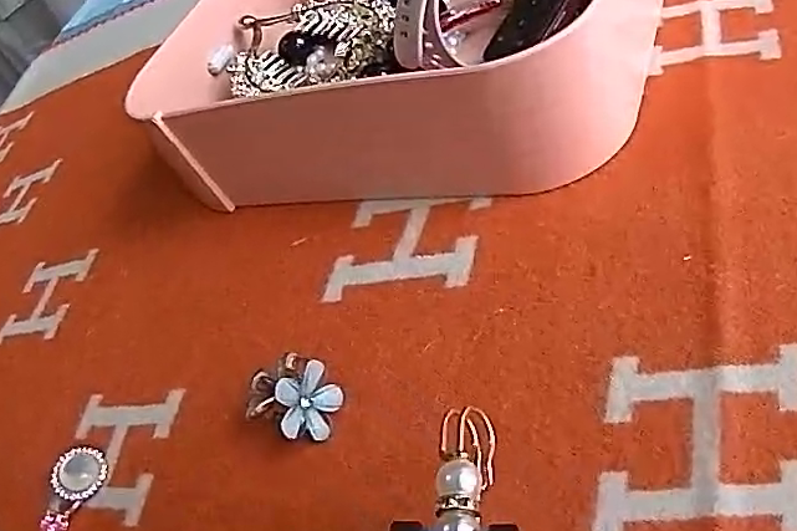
The width of the flower clip is 0.023 m.
The vector from the flower clip at pixel [306, 397] to the jewelry box at pixel [415, 144] has a length of 0.078 m.
